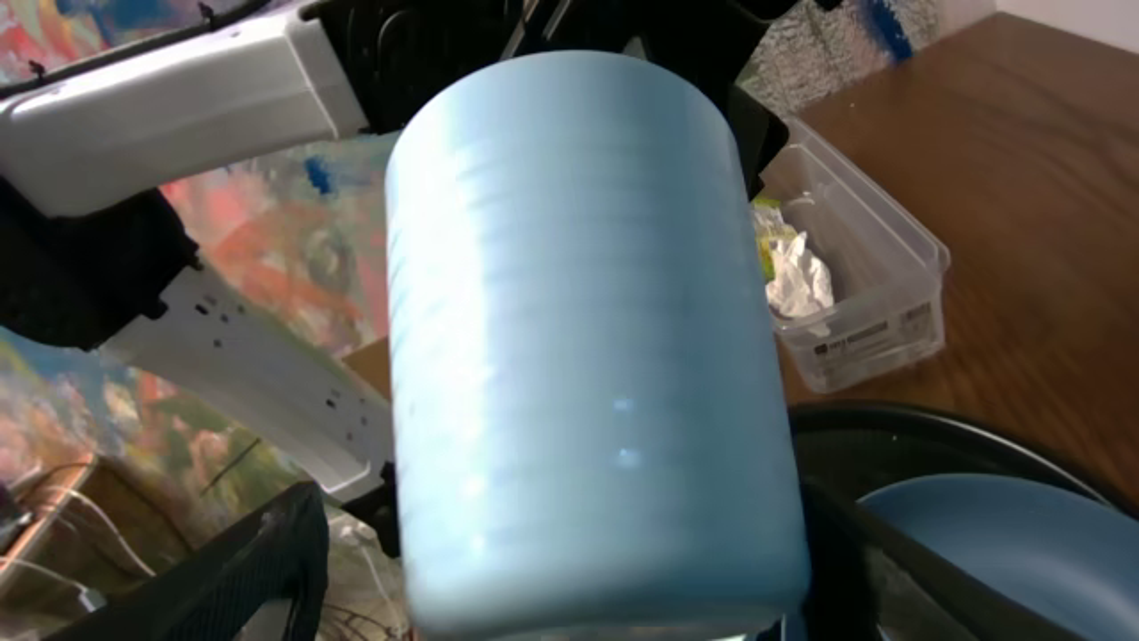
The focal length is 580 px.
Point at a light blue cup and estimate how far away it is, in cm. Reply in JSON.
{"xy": [602, 513], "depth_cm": 6.8}
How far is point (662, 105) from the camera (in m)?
0.09
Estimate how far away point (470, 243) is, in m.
0.09
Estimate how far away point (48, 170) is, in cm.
26.8
